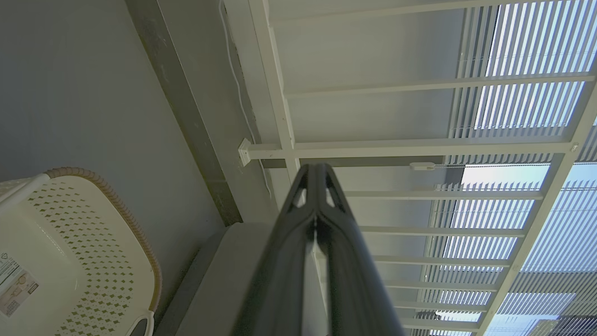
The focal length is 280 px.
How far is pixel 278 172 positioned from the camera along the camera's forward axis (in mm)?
1217

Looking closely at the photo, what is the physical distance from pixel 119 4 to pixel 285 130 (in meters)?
0.49

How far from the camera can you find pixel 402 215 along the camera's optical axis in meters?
1.23

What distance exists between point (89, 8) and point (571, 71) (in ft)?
3.97

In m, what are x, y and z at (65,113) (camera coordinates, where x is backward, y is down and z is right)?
(-0.448, -0.091, -0.387)

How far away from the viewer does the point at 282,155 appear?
2.979 ft

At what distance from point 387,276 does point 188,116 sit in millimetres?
1241

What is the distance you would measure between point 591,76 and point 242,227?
3.216 ft

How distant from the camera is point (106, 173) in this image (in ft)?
1.72

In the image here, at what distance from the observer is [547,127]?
2.756 ft

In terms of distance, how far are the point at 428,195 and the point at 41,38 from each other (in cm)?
105.4

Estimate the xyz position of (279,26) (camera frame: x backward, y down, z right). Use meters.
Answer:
(-0.667, -0.353, -0.046)

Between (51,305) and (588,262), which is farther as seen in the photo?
(588,262)

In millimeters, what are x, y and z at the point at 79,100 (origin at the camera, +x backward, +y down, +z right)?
(-470, -118, -381)

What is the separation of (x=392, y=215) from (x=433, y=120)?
47.1cm

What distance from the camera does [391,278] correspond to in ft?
4.69

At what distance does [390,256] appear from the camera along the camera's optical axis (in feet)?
4.03

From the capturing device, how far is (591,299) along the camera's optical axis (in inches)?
54.71

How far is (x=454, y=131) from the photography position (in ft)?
3.06

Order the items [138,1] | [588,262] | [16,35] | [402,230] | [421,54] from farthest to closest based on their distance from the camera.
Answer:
[588,262]
[402,230]
[421,54]
[138,1]
[16,35]

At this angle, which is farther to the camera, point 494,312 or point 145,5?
point 494,312

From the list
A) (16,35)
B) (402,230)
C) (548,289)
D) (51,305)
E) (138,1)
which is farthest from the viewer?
(548,289)

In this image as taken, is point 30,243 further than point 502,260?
No
